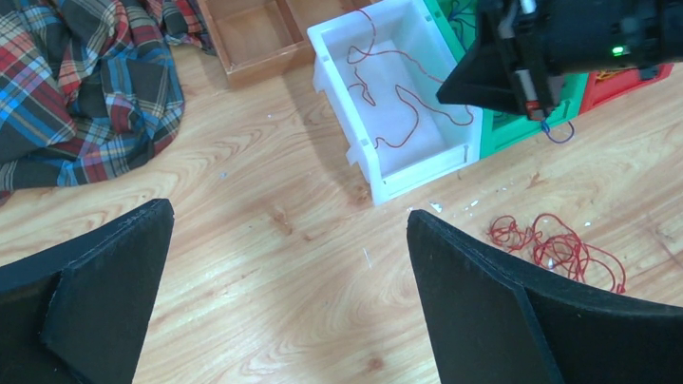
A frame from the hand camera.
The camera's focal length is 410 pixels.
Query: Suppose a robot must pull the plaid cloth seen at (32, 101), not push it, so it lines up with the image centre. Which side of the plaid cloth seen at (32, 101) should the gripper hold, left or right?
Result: right
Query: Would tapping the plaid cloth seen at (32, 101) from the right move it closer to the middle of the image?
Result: no
